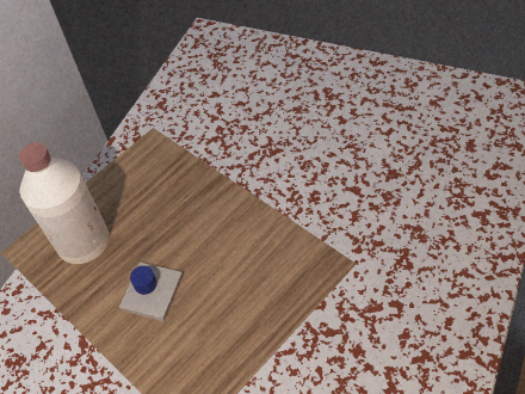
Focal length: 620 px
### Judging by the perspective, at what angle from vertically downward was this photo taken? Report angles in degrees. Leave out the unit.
37

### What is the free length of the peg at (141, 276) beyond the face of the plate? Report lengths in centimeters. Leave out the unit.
2

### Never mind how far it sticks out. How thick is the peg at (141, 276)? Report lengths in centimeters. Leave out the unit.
3

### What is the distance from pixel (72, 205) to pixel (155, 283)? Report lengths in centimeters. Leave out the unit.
13

